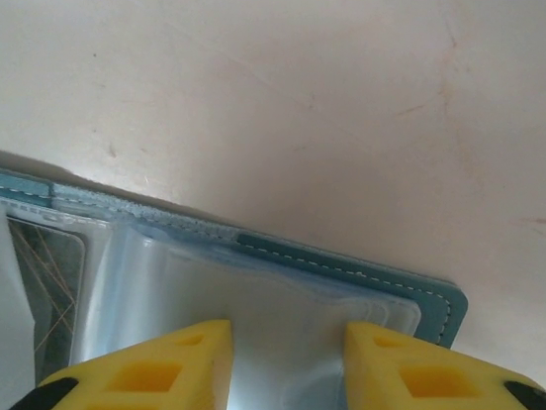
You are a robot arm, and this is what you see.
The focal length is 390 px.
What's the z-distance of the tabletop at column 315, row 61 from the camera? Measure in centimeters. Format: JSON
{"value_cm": 7.9}
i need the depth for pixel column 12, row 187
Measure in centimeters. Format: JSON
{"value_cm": 8.9}
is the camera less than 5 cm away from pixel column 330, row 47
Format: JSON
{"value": false}
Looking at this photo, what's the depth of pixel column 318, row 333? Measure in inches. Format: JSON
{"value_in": 3.7}
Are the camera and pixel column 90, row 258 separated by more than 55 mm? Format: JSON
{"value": true}
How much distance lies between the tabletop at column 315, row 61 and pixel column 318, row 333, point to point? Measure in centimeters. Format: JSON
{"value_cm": 6.3}
